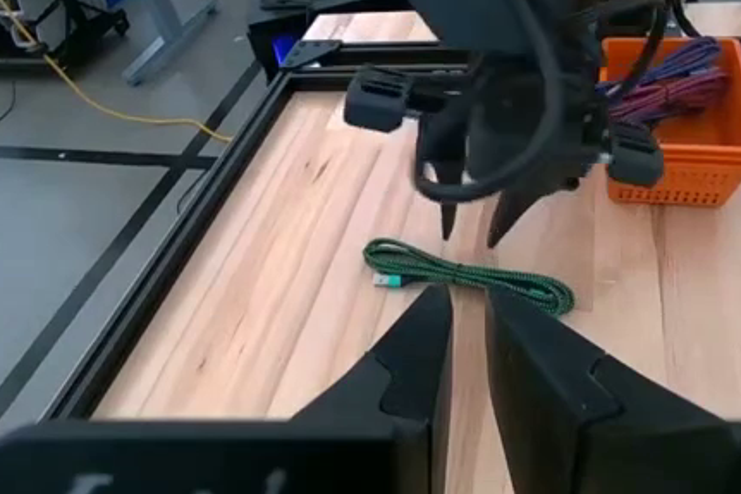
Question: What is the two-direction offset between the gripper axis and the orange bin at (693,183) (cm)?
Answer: right by 19.9; down by 6.6

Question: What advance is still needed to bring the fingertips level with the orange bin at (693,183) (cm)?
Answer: 31.5

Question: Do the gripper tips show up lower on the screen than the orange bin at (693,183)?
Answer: yes

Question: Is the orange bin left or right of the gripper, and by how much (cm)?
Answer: right by 19.9

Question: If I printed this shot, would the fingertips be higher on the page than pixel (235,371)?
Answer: yes

